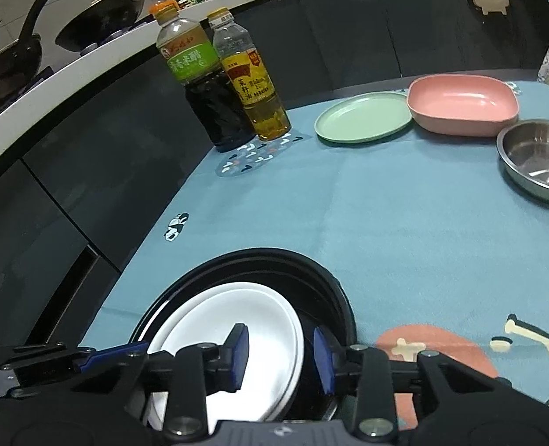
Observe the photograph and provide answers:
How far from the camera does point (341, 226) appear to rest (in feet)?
0.950

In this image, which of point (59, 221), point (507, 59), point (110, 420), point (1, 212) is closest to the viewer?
point (110, 420)

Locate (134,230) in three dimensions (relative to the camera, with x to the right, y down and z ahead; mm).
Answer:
(-249, 10, 546)

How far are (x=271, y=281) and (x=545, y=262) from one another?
0.205m

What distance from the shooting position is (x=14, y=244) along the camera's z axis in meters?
0.347

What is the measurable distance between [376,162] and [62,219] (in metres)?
0.440

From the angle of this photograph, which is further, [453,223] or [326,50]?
[326,50]

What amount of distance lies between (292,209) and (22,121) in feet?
1.300

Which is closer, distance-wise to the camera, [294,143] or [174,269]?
[174,269]

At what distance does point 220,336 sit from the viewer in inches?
7.44

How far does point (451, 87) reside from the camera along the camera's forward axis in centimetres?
36.6

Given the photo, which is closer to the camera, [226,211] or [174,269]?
[174,269]

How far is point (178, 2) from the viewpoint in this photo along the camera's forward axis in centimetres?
115.0

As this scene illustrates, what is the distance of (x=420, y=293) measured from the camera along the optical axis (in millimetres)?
208

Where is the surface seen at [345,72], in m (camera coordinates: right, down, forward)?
(0.371, -0.813, 1.594)

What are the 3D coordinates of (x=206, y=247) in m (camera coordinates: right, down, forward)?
(-0.074, 0.026, 0.350)

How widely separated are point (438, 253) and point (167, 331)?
0.200 meters

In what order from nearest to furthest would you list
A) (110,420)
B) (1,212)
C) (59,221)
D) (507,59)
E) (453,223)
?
(110,420) < (453,223) < (1,212) < (59,221) < (507,59)

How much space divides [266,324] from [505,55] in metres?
1.774

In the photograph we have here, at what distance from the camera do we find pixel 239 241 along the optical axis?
33.4 centimetres

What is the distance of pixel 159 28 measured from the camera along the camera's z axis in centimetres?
57.3

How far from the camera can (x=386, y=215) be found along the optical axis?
0.277 m

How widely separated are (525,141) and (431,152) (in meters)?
0.108
